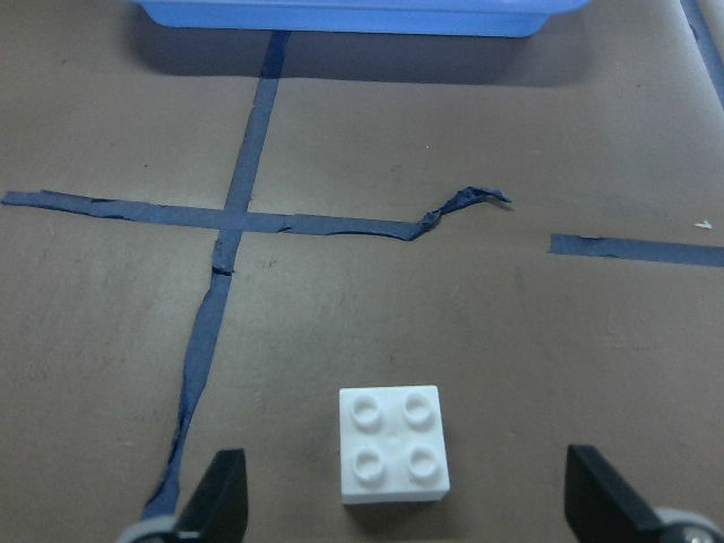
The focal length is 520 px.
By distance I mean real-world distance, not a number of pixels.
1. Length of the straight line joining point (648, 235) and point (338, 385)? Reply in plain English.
A straight line from point (648, 235) to point (338, 385) would be 145 mm long.
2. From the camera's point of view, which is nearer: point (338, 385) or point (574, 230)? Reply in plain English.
Between point (338, 385) and point (574, 230), the one more in the foreground is point (338, 385).
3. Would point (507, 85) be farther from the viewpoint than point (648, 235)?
Yes
